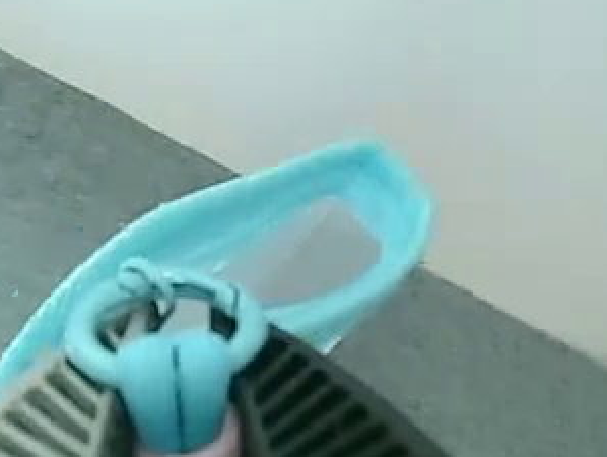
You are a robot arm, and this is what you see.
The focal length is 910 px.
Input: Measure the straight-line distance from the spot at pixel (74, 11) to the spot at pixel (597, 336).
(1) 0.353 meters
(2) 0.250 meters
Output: (1) 0.353 meters
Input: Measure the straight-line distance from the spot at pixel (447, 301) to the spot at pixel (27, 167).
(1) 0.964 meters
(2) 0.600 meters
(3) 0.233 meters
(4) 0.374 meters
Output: (3) 0.233 meters
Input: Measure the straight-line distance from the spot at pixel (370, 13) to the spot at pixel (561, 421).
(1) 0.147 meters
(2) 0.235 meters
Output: (2) 0.235 meters
